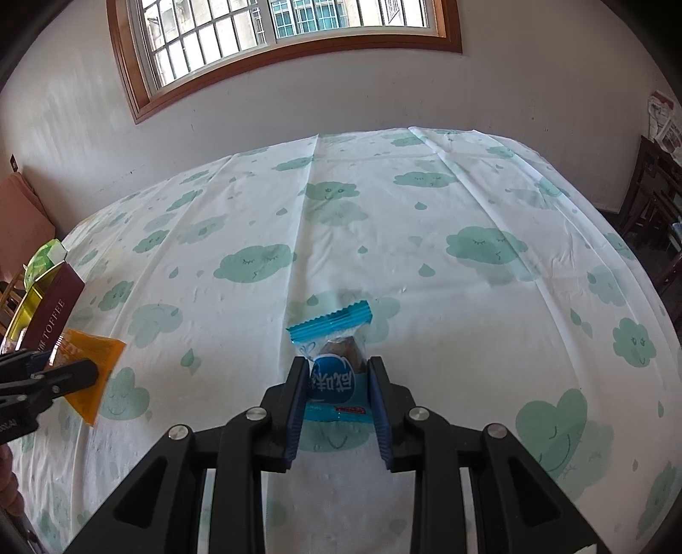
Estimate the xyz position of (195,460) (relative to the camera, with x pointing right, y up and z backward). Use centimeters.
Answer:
(-4.4, -5.1, -6.1)

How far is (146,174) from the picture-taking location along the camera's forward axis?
105.3cm

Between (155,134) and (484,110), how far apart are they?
155.8 centimetres

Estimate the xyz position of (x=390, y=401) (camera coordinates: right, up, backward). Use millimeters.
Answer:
(19, -37, -86)

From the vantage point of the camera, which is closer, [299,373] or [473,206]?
[299,373]

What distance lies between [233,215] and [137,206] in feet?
1.076

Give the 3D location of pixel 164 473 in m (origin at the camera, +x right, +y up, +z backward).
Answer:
(-0.049, -0.051, -0.050)

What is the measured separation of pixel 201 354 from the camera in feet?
0.497

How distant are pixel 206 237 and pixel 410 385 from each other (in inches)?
9.34

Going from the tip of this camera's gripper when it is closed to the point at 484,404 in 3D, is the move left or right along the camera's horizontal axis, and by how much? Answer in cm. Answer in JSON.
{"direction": "right", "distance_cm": 7.3}

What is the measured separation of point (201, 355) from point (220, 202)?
0.224m

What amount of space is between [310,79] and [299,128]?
230 millimetres

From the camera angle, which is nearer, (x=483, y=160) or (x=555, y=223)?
(x=555, y=223)

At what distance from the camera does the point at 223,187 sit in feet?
1.091

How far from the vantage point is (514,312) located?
5.43 inches

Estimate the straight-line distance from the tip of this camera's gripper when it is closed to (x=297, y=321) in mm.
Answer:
44

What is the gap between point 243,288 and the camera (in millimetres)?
185

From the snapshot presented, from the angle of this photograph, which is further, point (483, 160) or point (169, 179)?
point (169, 179)

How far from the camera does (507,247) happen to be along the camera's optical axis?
0.175 m

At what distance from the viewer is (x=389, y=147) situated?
13.52 inches

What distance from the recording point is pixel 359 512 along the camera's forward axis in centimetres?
8.5

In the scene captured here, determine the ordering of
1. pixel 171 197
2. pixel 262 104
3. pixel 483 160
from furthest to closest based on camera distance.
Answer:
pixel 262 104
pixel 171 197
pixel 483 160

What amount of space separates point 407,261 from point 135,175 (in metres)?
1.614

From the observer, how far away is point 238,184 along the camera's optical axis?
12.88 inches

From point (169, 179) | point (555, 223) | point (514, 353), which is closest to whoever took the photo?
point (514, 353)

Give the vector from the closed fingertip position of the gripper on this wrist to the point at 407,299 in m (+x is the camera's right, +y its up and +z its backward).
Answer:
(0.043, 0.034, -0.028)

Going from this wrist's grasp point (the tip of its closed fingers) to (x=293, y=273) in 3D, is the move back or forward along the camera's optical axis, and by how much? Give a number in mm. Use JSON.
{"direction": "forward", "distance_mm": 58}
